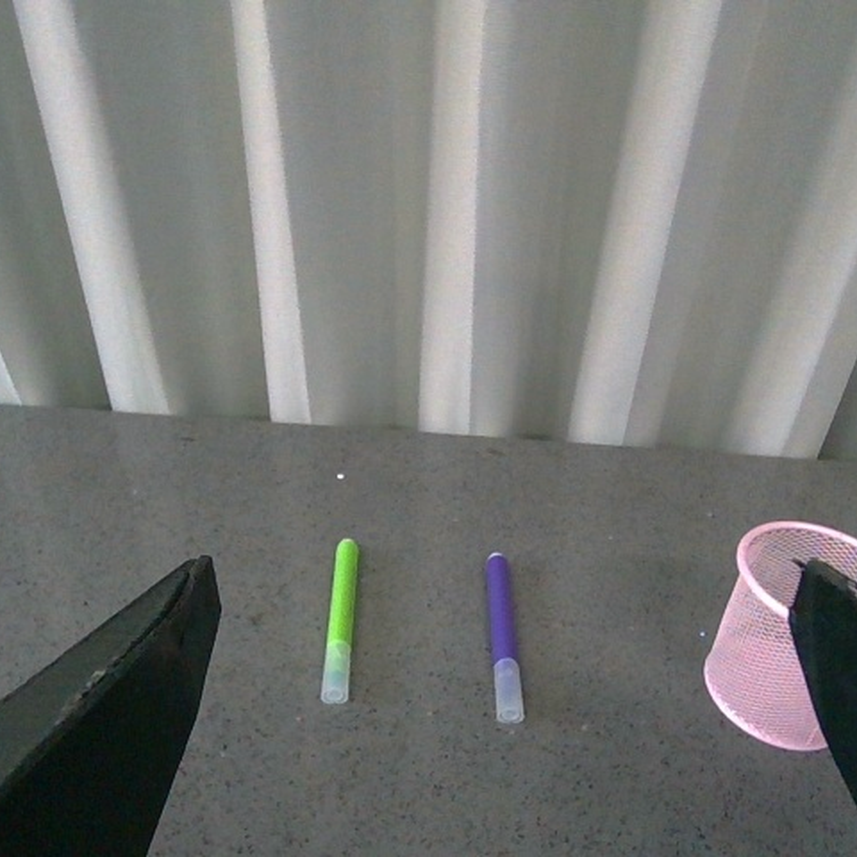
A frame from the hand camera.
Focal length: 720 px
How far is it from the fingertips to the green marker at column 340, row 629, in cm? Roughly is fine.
About 37 centimetres.
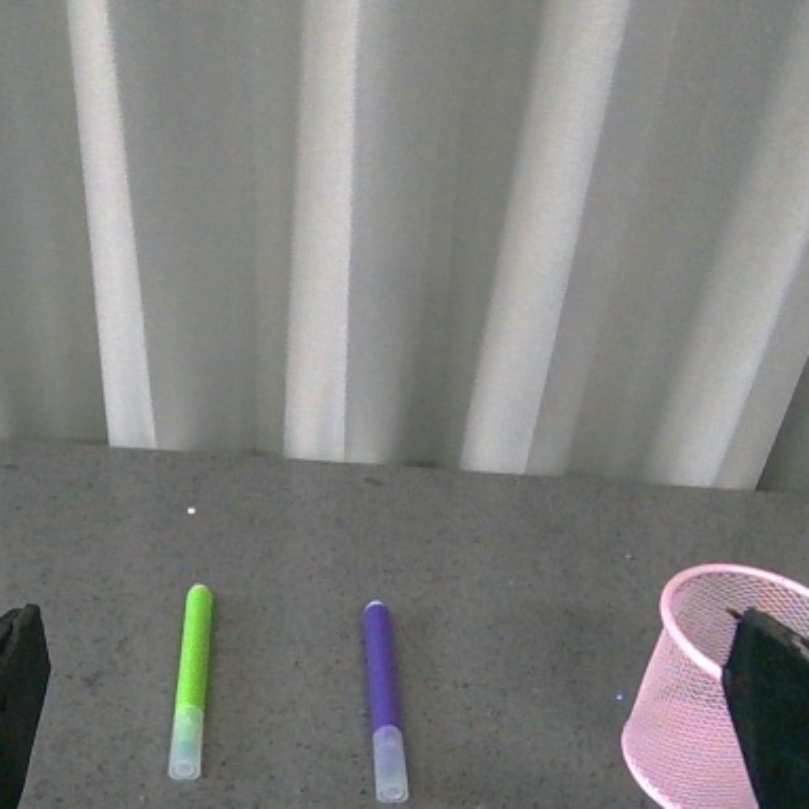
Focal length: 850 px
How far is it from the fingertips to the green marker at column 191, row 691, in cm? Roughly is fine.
About 37 centimetres.
